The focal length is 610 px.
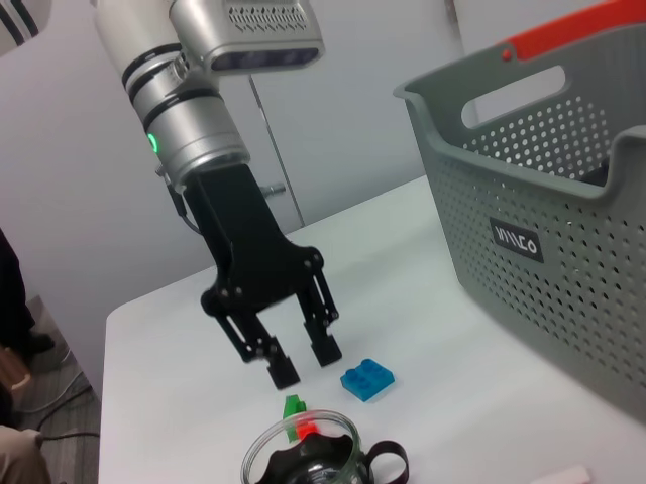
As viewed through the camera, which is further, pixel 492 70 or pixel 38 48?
pixel 38 48

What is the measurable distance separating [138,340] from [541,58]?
0.529 meters

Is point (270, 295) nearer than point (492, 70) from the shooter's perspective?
Yes

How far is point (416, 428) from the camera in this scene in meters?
0.442

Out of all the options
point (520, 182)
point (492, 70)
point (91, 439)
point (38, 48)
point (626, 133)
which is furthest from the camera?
point (91, 439)

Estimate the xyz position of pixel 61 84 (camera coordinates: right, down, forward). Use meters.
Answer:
(-0.344, -0.207, 0.792)

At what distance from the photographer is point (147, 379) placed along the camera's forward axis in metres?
0.632

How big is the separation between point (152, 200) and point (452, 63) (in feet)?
1.631

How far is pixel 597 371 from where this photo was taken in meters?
0.393

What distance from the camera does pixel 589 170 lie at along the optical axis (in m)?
0.616

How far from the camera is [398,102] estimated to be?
89.6cm

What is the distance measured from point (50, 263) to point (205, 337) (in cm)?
33.9

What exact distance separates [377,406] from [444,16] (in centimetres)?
60.4

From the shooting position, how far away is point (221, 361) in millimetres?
616

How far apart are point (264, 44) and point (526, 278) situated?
0.237 meters

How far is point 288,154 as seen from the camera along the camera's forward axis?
2.922 feet

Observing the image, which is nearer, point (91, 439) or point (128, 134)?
point (128, 134)

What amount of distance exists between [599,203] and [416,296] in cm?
30.2

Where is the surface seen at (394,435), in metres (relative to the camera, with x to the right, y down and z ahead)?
(0.047, 0.137, 0.443)

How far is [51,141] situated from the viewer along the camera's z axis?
816 mm

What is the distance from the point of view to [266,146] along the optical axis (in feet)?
2.887

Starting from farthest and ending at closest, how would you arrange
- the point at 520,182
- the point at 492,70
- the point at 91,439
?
the point at 91,439, the point at 492,70, the point at 520,182

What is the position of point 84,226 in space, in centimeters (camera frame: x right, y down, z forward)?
(-34.5, -2.7, 86.8)
